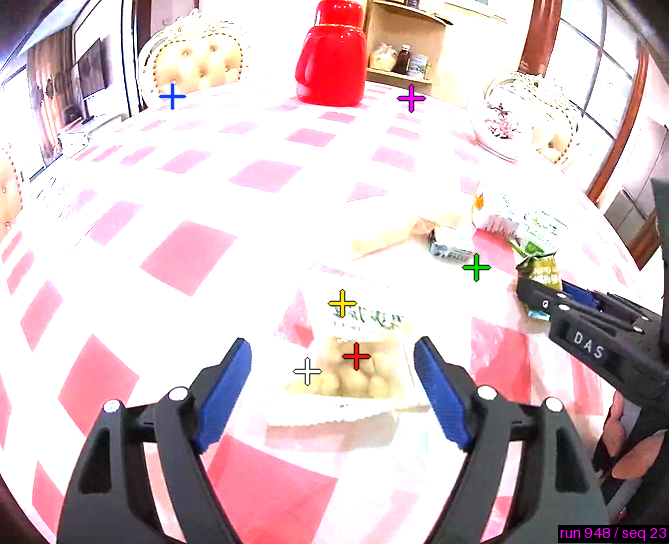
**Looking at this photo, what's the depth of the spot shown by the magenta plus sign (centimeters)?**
about 58.7 cm

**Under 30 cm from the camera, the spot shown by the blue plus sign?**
no

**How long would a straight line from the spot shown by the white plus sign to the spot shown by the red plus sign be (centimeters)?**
about 2.3 cm

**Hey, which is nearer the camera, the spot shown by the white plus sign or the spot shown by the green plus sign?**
the spot shown by the white plus sign

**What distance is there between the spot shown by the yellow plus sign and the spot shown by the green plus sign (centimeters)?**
about 13.0 cm

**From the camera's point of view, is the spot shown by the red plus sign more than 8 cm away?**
yes

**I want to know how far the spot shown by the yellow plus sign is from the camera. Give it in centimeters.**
about 11.5 cm

